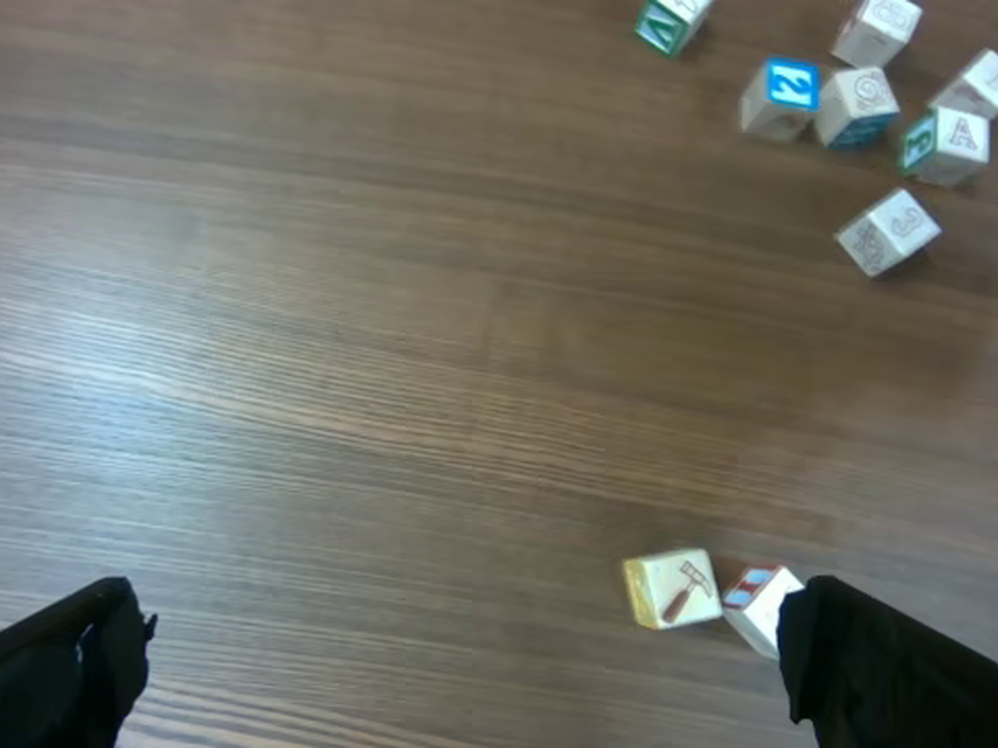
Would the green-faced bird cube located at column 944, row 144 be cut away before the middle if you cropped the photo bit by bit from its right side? yes
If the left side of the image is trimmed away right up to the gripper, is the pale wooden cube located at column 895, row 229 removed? no
